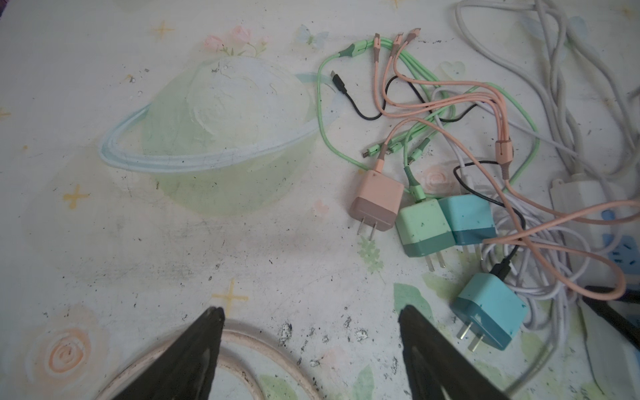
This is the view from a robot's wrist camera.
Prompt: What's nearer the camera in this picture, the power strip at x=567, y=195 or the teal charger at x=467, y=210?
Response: the teal charger

